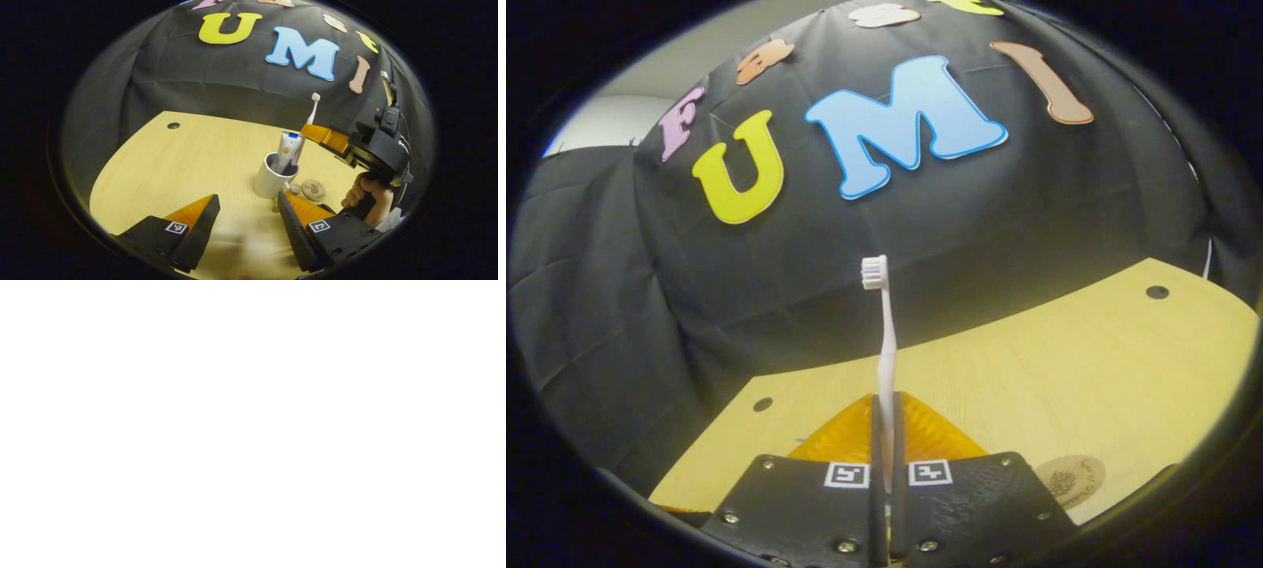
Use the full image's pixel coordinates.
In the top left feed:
The depth of the round coaster at (313, 189) is 363 mm.
The distance between the lens and the wooden desktop at (187, 163) is 351 mm.
A straight line from the toothpaste tube at (287, 152) to the wooden desktop at (187, 163) would be 297 mm long.
The actual distance between the round coaster at (313, 189) and the spot at pixel (178, 172) is close to 439 mm.
Of the white cup at (271, 179) and the spot at pixel (295, 96), the one with the larger depth is the spot at pixel (295, 96).
The toothpaste tube at (287, 152) appears at a camera distance of 241 mm.
In camera coordinates, the spot at pixel (282, 102) has a depth of 635 mm.
